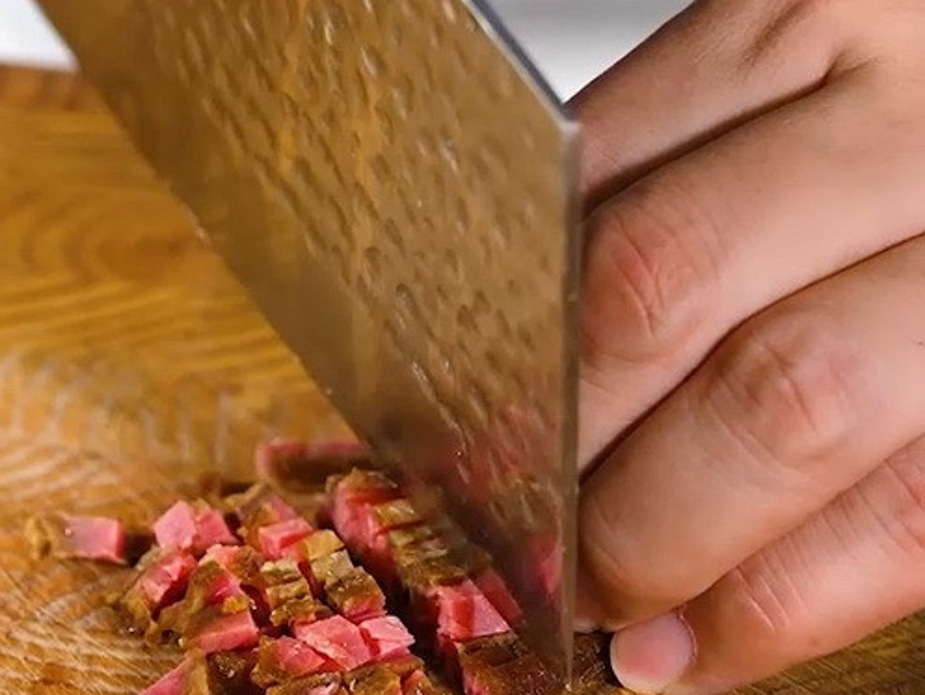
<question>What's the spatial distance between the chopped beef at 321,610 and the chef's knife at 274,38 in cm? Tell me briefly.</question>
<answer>Around 7.6 cm.</answer>
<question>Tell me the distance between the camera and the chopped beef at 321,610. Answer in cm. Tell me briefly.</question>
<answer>Close to 49.6 cm.</answer>
